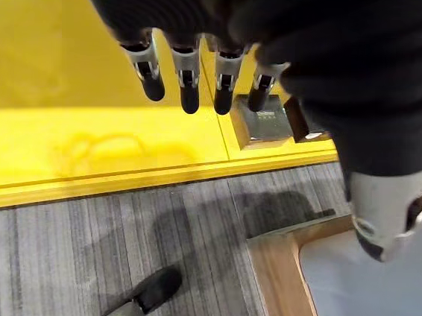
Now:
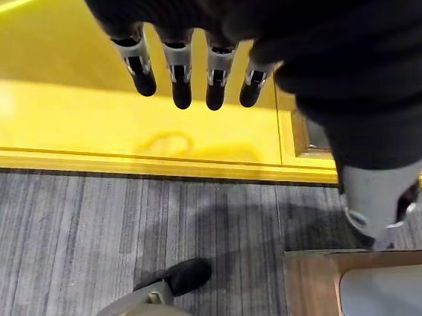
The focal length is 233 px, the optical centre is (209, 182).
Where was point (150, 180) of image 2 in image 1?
[95, 198]
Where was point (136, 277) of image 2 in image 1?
[102, 304]
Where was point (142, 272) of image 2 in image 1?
[108, 297]
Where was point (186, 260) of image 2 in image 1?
[154, 272]
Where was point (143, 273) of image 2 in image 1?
[109, 298]
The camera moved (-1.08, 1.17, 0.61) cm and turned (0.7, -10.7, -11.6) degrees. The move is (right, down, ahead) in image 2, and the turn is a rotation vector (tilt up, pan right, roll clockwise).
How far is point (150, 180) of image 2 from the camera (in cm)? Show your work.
In image 1: (95, 198)
Lens distortion: small
Corrected for the turn = (95, 198) rotated by (-0.7, 10.7, 11.6) degrees = (144, 182)
Disparity in x = 144 - 150 = -6 px, too small to triangulate
Depth ≈ 60.2 cm
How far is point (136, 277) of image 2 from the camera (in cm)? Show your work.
In image 1: (102, 304)
Lens distortion: small
Corrected for the turn = (102, 304) rotated by (-0.7, 10.7, 11.6) degrees = (130, 280)
Disparity in x = 130 - 136 = -6 px, too small to triangulate
Depth ≈ 56.7 cm
